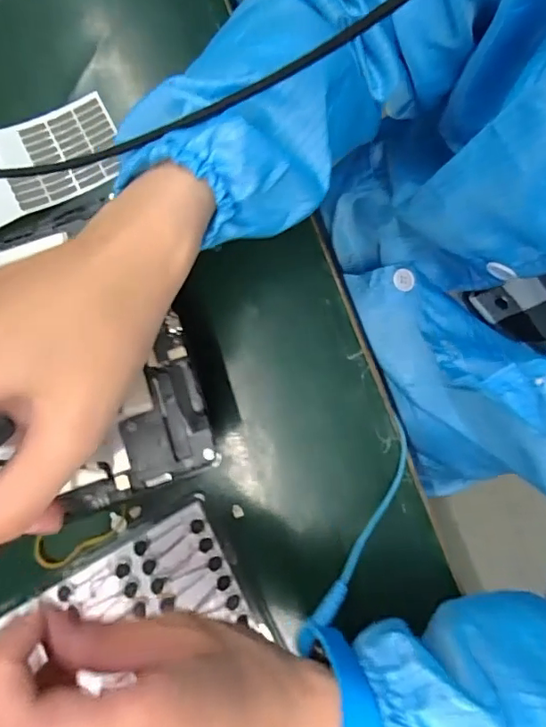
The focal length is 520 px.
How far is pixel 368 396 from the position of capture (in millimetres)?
359

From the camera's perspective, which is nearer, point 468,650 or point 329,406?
point 468,650

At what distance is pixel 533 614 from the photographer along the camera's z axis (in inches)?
13.19

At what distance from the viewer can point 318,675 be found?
26.3 cm

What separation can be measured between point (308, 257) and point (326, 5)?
15.9 centimetres

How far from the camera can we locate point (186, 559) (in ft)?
1.162

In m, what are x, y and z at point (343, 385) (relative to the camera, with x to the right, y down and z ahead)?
(0.047, 0.007, 0.361)

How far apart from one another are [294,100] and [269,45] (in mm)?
38

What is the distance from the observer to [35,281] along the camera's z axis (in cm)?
17.7

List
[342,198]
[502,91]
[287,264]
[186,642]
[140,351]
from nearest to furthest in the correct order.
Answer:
[140,351], [186,642], [502,91], [287,264], [342,198]

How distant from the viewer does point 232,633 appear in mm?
249

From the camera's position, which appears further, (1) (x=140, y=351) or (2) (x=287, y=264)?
(2) (x=287, y=264)

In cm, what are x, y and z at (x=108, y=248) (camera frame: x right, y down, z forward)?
(-6.3, -4.7, 19.1)

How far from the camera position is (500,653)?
0.307 meters

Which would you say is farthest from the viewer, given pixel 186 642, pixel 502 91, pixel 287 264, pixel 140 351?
pixel 287 264

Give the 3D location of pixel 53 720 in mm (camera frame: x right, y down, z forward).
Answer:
(-67, 101, 189)

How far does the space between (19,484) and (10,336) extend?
0.047 m

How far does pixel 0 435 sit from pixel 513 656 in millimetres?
277

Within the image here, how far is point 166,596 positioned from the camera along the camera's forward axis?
0.354 m

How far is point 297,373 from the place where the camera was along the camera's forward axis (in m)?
0.362

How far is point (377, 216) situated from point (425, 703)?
1.097 ft

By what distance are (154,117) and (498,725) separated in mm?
312

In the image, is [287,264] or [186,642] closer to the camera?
[186,642]
